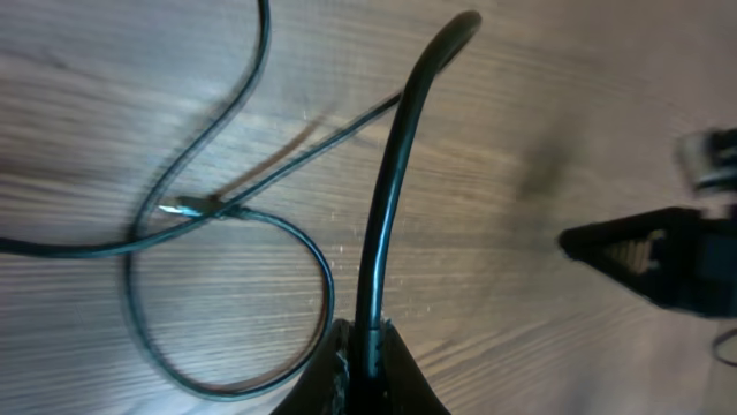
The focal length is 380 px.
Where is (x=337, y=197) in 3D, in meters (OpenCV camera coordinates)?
(-0.020, -0.007, 0.243)

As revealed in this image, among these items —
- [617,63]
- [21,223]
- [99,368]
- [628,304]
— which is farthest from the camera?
[628,304]

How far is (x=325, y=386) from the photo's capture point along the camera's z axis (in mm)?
61

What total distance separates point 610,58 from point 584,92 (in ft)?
0.21

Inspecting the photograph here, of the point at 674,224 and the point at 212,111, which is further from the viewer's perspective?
the point at 674,224

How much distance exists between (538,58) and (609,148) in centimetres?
16.7

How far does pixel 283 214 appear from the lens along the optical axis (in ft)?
0.74

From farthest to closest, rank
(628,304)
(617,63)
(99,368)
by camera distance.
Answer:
(628,304), (617,63), (99,368)

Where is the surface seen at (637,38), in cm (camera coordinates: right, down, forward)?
(31.7, -20.0, 43.7)

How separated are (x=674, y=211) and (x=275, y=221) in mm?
263

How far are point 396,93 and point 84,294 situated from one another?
0.21m

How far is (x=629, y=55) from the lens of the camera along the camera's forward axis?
0.43 metres

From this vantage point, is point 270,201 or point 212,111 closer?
point 212,111

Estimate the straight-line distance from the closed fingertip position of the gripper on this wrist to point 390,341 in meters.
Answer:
0.02

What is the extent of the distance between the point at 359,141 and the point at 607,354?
46.8 centimetres

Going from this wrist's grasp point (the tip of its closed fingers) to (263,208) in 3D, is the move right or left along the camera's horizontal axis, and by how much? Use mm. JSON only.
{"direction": "left", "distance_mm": 60}

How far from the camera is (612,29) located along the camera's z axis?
1.322 feet

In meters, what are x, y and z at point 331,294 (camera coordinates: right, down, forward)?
(-0.025, 0.056, 0.245)

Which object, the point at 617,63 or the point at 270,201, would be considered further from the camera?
the point at 617,63

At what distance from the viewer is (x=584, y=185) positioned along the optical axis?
1.340ft

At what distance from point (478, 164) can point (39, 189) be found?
0.918 feet

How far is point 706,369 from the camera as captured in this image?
73.8 cm

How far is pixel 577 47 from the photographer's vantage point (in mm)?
372

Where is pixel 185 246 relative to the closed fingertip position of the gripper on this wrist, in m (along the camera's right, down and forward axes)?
(-0.096, -0.014, 0.101)

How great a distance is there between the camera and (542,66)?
1.129 ft

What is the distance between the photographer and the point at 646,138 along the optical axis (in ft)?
1.57

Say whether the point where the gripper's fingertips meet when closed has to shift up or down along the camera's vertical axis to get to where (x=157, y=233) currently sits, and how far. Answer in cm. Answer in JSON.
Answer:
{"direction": "up", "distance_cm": 2.1}
